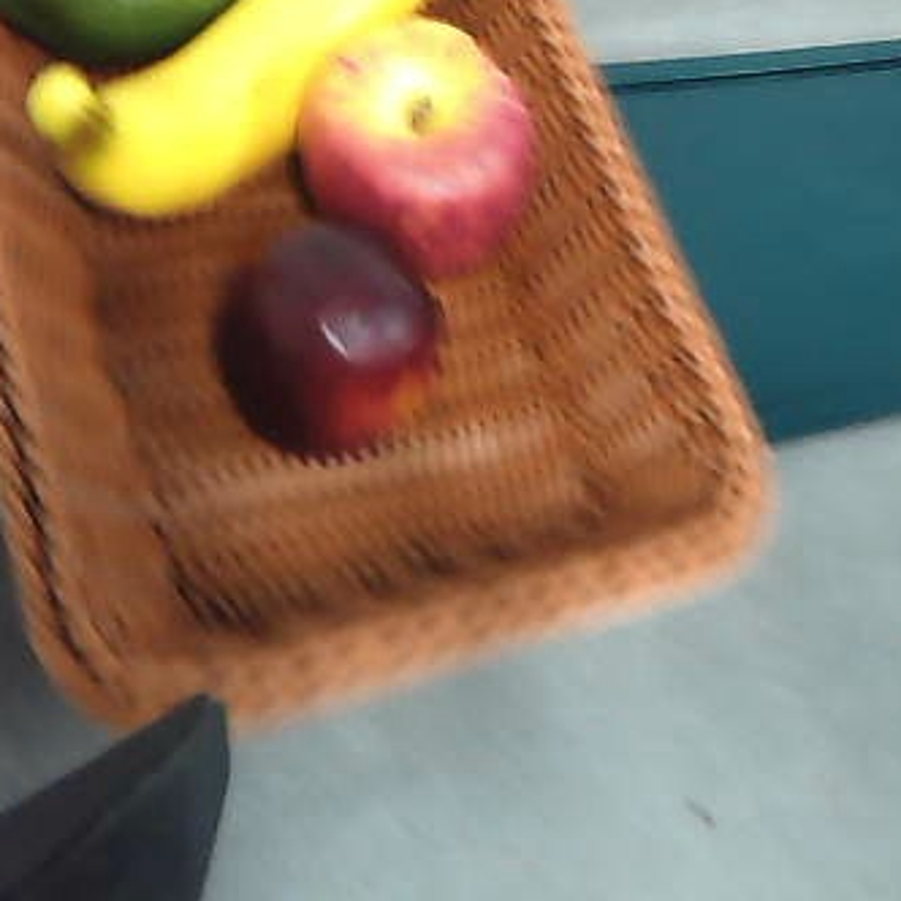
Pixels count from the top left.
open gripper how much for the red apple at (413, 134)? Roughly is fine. 7 cm
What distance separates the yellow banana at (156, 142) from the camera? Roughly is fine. 34 cm
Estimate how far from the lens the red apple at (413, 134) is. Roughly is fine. 35 cm
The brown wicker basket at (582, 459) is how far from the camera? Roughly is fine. 39 cm
